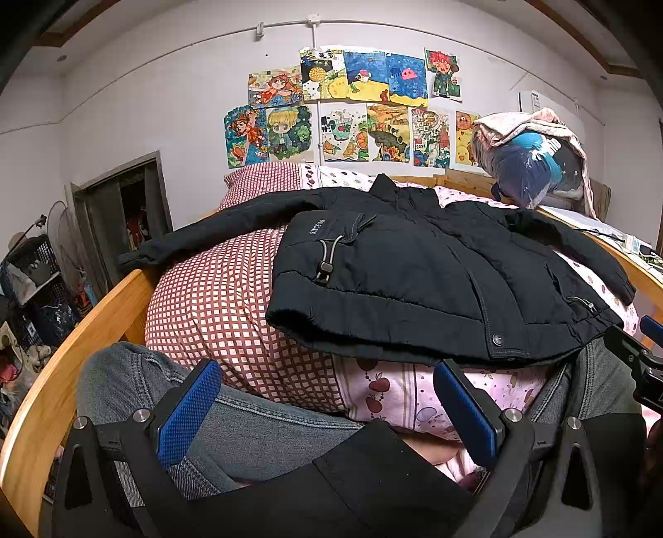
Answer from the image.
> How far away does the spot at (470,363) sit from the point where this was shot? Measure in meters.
Around 0.154 meters.
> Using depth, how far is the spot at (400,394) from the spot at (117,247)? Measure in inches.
Somewhere around 86.2 inches.
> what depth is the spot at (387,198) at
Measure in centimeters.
69.5 centimeters, roughly.
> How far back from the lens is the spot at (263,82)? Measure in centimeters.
Around 107.2 centimeters.
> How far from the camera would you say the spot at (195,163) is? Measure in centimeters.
126.3 centimeters from the camera.
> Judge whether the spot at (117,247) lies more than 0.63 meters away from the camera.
yes
